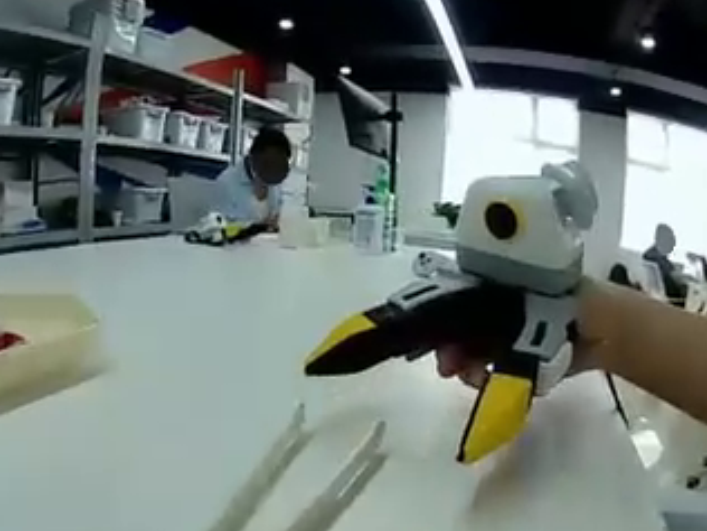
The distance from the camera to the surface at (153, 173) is 349.6 cm.
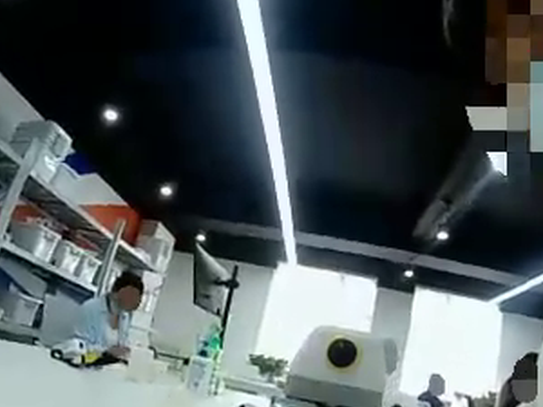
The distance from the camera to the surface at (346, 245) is 525.3 cm.
